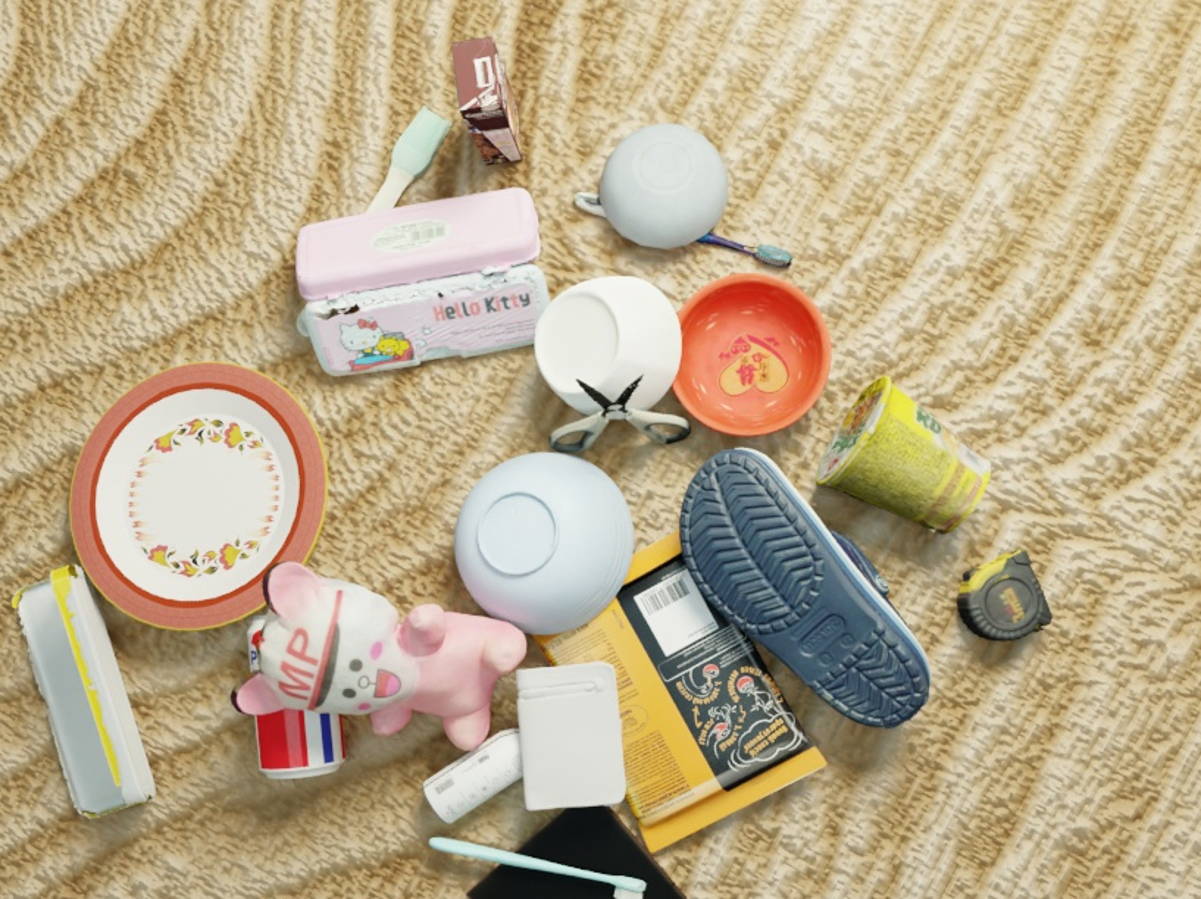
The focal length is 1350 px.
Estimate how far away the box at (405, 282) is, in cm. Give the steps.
Edges: (298, 319), (544, 277)
Physical span across the view: about 20.7 cm
Span in the image = sqrt((544 - 298)^2 + (319 - 277)^2) = 250 px
Distance = focal length * physical span / span in the image = 1350 * 20.7 / 250 = 111.8 cm
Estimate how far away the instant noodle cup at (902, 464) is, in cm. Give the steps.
Edges: (840, 424), (980, 499)
Physical span across the view: about 12.4 cm
Span in the image = sqrt((980 - 840)^2 + (499 - 424)^2) = 159 px
Distance = focal length * physical span / span in the image = 1350 * 12.4 / 159 = 105.3 cm
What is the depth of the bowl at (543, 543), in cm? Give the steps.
Edges: (543, 451), (543, 635)
Physical span across the view: about 14.6 cm
Span in the image = 635 - 451 = 184 px
Distance = focal length * physical span / span in the image = 1350 * 14.6 / 184 = 107.1 cm
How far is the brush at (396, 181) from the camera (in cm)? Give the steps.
Edges: (437, 112), (304, 334)
Physical span across the view: about 21.9 cm
Span in the image = sqrt((437 - 304)^2 + (334 - 112)^2) = 259 px
Distance = focal length * physical span / span in the image = 1350 * 21.9 / 259 = 114.2 cm
